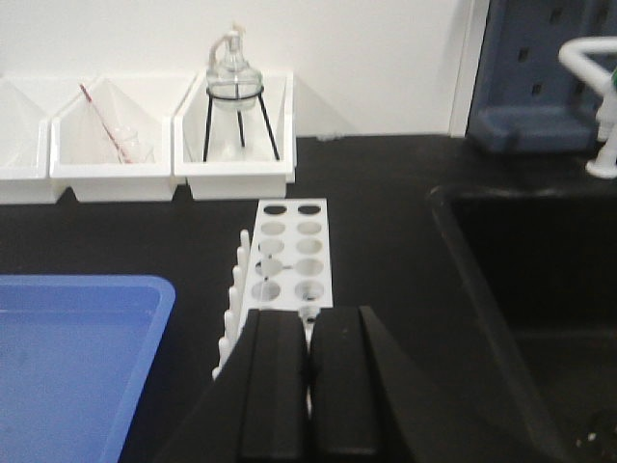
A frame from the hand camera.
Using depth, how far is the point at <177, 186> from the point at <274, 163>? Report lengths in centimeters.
Approximately 16.7 centimeters.
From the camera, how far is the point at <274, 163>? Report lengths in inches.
Approximately 24.4 inches.
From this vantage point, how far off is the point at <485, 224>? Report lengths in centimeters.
Approximately 69.2 centimeters.
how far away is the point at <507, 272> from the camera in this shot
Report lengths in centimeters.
Approximately 74.3 centimeters.
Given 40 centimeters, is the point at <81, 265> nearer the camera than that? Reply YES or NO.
NO.
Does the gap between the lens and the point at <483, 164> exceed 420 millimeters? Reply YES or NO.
YES.
